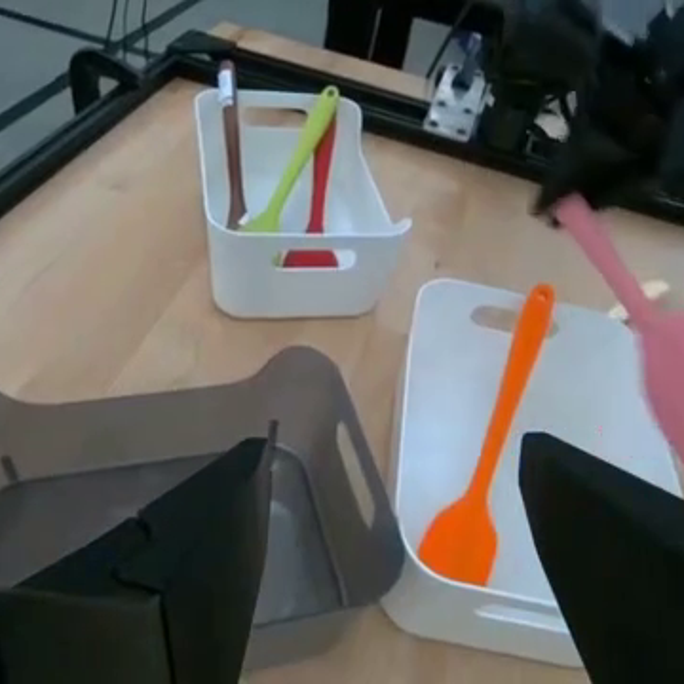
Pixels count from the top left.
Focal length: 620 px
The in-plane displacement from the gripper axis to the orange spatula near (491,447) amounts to 0.077 m right and 0.114 m down.
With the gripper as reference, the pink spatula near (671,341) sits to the right.
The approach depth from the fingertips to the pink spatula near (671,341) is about 0.101 m.
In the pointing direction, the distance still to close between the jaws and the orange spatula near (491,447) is 0.209 m.
